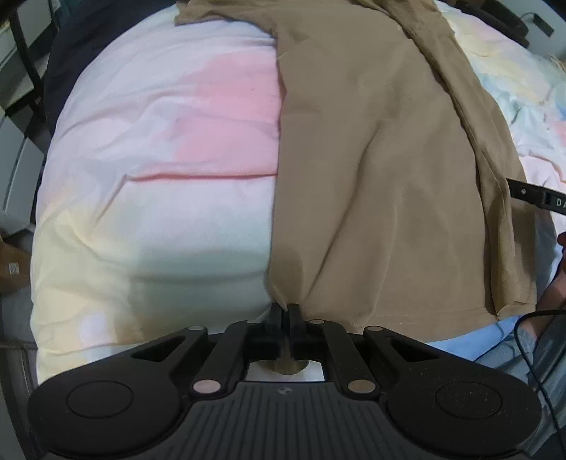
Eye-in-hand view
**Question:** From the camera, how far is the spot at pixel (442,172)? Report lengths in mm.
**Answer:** 211 millimetres from the camera.

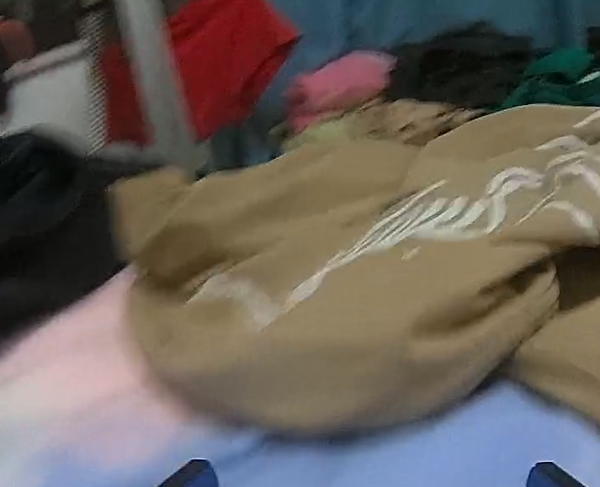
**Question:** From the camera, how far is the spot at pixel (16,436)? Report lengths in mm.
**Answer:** 290 millimetres from the camera.

